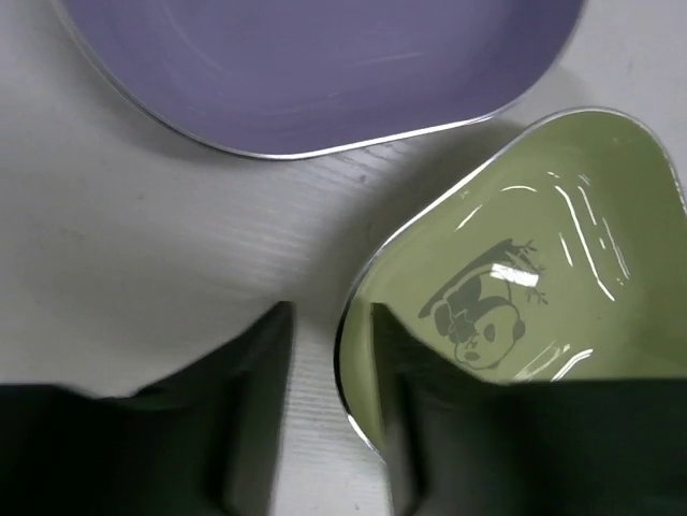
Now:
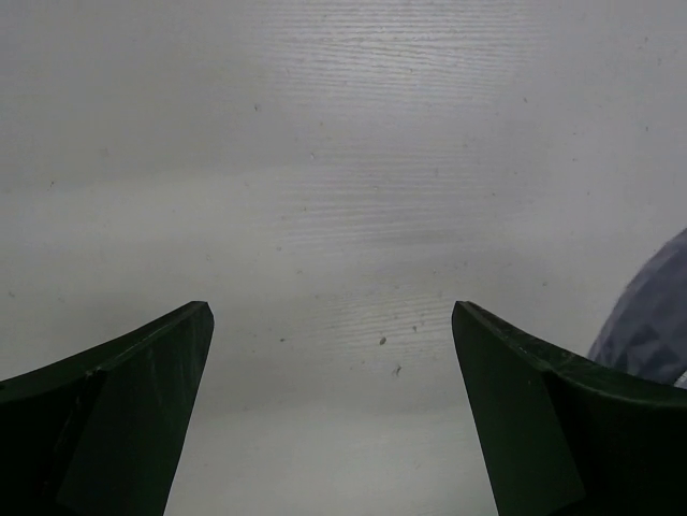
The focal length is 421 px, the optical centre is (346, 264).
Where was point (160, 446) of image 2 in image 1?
on the gripper
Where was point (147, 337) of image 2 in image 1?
on the gripper
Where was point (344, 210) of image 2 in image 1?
out of view
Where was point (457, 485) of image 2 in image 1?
out of view
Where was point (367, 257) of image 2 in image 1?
out of view
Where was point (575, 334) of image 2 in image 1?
out of view
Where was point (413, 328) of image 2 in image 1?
out of view
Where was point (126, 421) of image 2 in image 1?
on the gripper
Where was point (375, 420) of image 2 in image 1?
out of view
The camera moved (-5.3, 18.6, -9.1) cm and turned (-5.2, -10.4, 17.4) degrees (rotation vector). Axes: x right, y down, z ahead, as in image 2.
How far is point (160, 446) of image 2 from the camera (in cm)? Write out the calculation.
In image 1: it moves with the camera, so can't triangulate
Depth ≈ 10.8 cm
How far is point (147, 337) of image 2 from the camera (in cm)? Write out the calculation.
In image 1: it moves with the camera, so can't triangulate
Depth ≈ 10.7 cm
